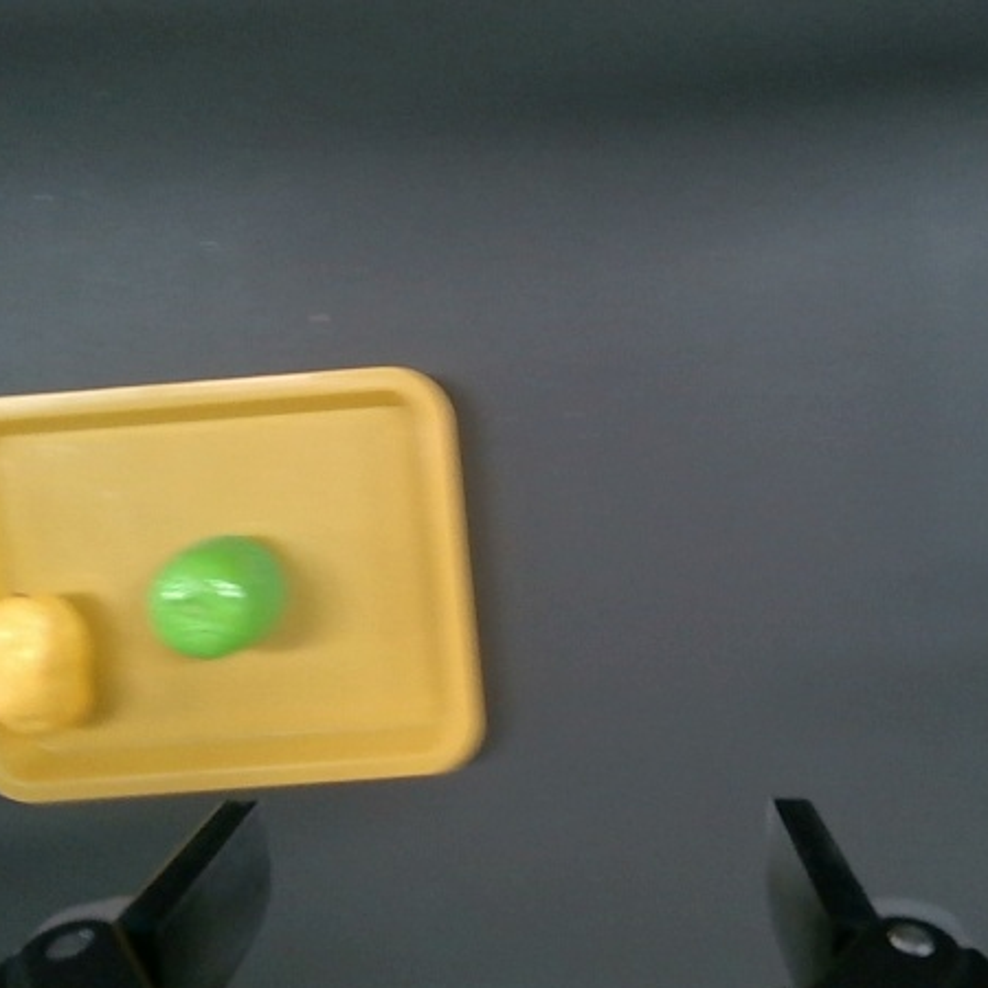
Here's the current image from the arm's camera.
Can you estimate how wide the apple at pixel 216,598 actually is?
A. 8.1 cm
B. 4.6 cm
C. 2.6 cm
A. 8.1 cm
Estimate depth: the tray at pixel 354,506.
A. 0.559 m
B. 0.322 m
A. 0.559 m
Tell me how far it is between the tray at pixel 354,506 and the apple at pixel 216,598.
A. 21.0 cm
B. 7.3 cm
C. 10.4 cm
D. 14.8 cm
C. 10.4 cm
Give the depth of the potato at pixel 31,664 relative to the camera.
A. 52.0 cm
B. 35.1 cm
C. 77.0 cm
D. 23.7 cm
A. 52.0 cm
